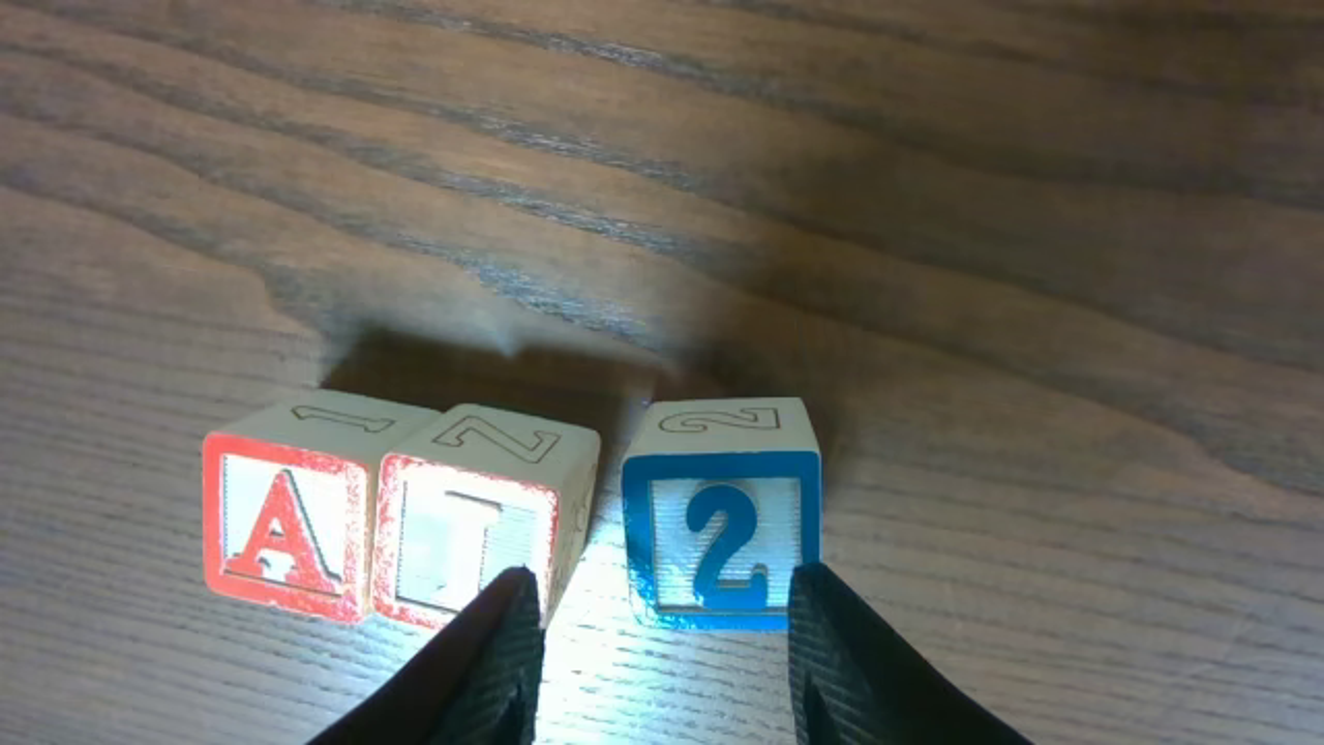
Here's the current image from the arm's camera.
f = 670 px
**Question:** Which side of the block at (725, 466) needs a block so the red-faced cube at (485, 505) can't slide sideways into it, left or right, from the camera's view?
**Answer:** Left.

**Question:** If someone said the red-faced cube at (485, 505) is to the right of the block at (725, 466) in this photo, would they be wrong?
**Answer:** Yes.

